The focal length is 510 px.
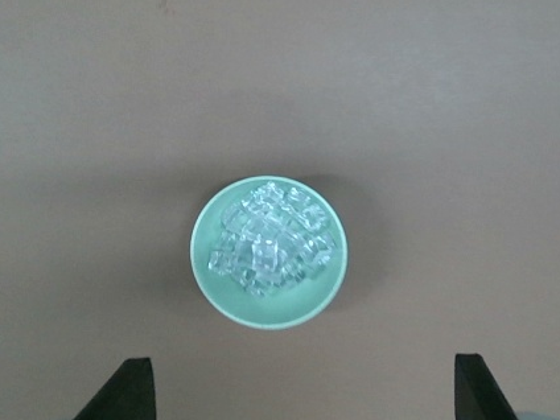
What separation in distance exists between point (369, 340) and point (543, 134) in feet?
0.854

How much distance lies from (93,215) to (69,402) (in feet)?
0.637

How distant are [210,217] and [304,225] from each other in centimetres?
8.3

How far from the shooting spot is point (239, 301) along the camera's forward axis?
473 millimetres

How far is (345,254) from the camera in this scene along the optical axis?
435 millimetres

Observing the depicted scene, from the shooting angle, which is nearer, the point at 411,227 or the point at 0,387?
the point at 411,227

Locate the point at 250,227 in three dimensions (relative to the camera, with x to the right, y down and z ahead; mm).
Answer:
(-26, 16, 470)

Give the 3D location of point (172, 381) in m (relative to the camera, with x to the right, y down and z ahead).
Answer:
(-0.106, 0.170, 0.535)

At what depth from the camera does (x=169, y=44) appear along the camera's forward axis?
477mm

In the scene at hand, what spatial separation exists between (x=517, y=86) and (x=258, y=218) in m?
0.269

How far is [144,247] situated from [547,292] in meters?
0.395

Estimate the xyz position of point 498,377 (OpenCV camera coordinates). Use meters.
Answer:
(0.218, 0.168, 0.499)

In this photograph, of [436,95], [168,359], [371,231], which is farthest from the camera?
[168,359]

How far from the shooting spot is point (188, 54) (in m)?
0.476

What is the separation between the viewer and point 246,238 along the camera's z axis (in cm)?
47.1

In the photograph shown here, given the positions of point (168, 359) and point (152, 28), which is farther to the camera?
point (168, 359)

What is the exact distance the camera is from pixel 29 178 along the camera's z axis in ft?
1.686

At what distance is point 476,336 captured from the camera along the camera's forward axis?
493 millimetres

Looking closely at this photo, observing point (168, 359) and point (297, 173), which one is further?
point (168, 359)

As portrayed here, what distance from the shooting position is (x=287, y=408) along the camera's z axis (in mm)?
528

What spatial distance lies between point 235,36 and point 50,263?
28.4cm

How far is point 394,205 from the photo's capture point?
48.0 centimetres

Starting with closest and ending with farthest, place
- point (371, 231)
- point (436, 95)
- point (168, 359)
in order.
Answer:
point (436, 95), point (371, 231), point (168, 359)
